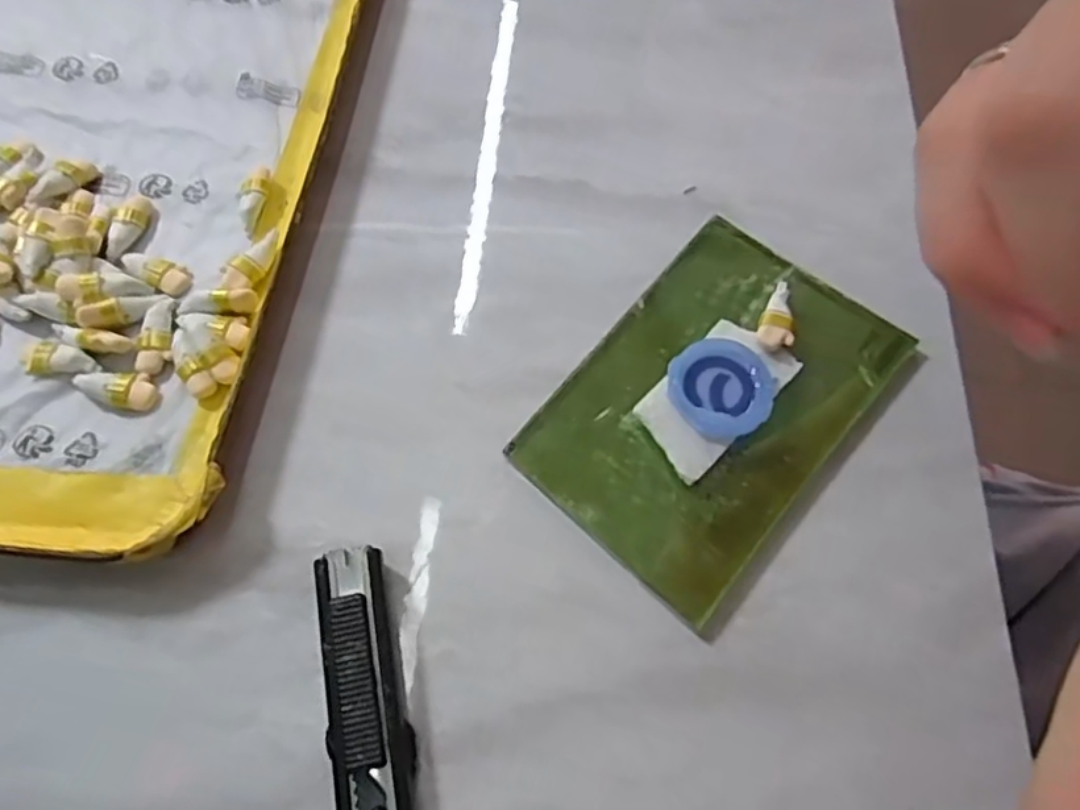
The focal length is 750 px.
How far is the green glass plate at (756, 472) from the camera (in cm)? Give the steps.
Endpoints: (837, 290), (606, 553)
Actual size ≈ 9.4 cm
Apparent size = √((837 - 606)² + (553 - 290)²) = 350 px
Distance = focal length × actual size / apparent size = 750 × 9.4 / 350 = 20.1 cm
